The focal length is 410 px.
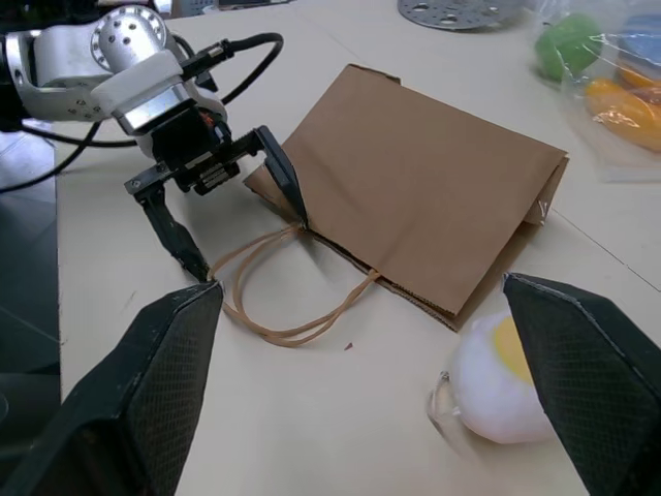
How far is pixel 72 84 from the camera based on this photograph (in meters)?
0.29

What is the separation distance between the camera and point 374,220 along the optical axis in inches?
12.39

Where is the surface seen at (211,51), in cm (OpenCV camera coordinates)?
(-6.8, -12.0, 24.8)

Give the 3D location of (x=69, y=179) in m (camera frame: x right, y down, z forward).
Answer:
(-0.236, -0.064, 0.377)

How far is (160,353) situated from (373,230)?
0.26 meters

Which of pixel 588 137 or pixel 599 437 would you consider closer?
pixel 599 437

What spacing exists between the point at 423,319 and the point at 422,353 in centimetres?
2.7

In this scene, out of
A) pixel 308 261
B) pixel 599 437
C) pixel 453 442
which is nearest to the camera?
pixel 599 437

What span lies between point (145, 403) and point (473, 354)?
0.582ft

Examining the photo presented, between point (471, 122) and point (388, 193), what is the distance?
0.09m

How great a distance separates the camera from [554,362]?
8.1 centimetres

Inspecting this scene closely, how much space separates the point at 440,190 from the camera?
31.2 centimetres

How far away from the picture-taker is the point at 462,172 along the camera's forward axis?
0.31 m

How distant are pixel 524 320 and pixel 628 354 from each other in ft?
0.11

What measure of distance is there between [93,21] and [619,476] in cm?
38.5

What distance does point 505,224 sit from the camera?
0.29 m

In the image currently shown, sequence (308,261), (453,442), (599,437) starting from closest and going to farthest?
(599,437) → (453,442) → (308,261)

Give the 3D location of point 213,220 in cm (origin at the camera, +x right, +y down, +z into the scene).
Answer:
(-9.3, -2.3, 34.5)

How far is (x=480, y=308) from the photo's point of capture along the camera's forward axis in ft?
0.92

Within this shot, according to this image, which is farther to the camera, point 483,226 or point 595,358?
point 483,226

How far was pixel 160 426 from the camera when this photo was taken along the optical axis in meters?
0.07

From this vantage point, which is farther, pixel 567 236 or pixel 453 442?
pixel 567 236

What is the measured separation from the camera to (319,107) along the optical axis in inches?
14.02
